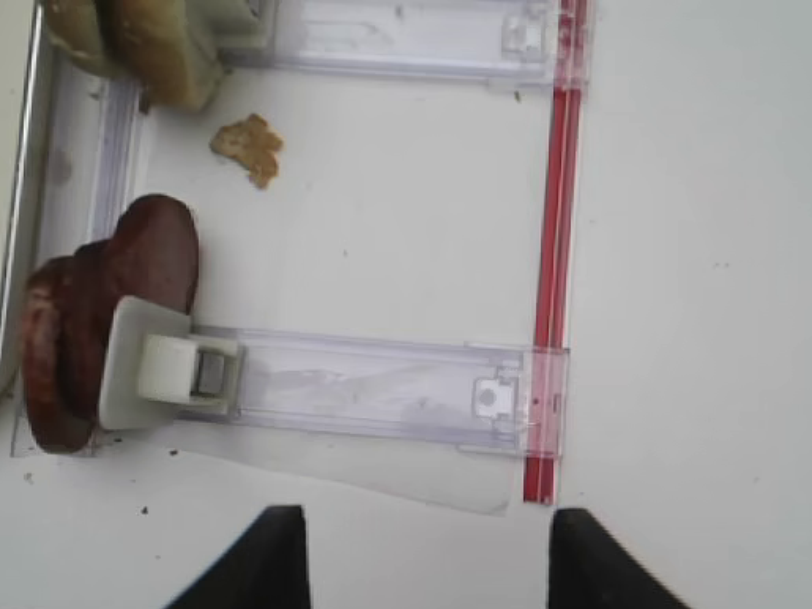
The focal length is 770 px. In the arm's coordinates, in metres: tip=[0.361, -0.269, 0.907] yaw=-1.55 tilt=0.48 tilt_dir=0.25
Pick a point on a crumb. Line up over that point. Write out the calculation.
Crumb: at (248, 142)
Going straight down, the gripper lands at: (475, 489)
Offset right in the image ~ -0.082 m
Offset up in the image ~ 0.125 m
Image right, in the arm's axes = (cos(yaw), sin(yaw)) = (cos(-1.55), sin(-1.55)) = (0.021, -1.000)
Image up, in the arm's axes = (-sin(yaw), cos(yaw)) = (1.000, 0.021)
Move = offset right * image right + offset up * image up = -0.082 * (0.021, -1.000) + 0.125 * (1.000, 0.021) = (0.123, 0.085) m
Target = tip + move = (0.361, -0.269) + (0.123, 0.085) = (0.484, -0.184) m
Distance to move = sqrt(0.123**2 + 0.085**2) = 0.150 m
Lined up before moving (within 0.02 m)? 0.150 >= 0.02, so no
